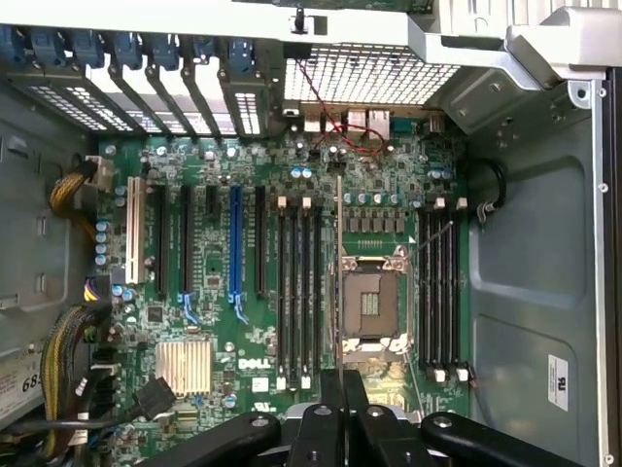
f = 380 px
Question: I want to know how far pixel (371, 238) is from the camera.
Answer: 33.9 cm

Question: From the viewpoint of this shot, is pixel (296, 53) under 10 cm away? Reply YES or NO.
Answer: NO

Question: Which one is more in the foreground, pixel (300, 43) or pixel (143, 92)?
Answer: pixel (300, 43)

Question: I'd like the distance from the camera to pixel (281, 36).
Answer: 18.4 cm

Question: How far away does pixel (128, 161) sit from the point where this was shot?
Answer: 32.2 cm

